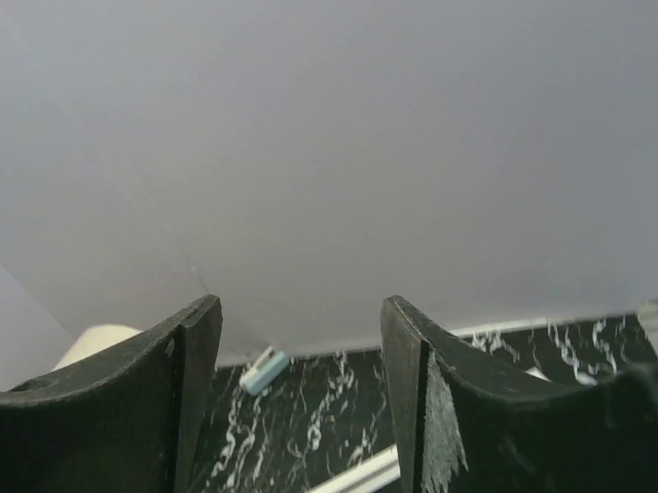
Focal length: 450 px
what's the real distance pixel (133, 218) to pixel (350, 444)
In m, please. about 0.549 m
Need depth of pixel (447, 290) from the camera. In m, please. about 0.784 m
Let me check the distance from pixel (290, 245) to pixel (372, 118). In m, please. about 0.271 m
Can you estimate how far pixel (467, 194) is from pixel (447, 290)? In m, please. about 0.189 m
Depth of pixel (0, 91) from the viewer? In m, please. about 0.689 m
